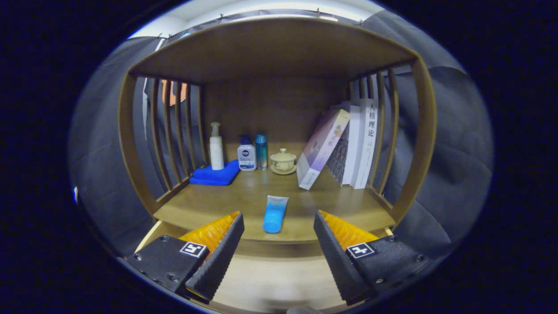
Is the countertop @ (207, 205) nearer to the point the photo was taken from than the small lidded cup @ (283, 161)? Yes
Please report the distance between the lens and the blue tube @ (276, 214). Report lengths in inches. 8.9 inches
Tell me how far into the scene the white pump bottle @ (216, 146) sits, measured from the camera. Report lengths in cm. 44.8 centimetres
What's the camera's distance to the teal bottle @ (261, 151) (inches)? 18.6 inches
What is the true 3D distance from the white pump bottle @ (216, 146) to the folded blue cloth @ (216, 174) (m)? 0.119 metres
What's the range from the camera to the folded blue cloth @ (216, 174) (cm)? 39.1 centimetres
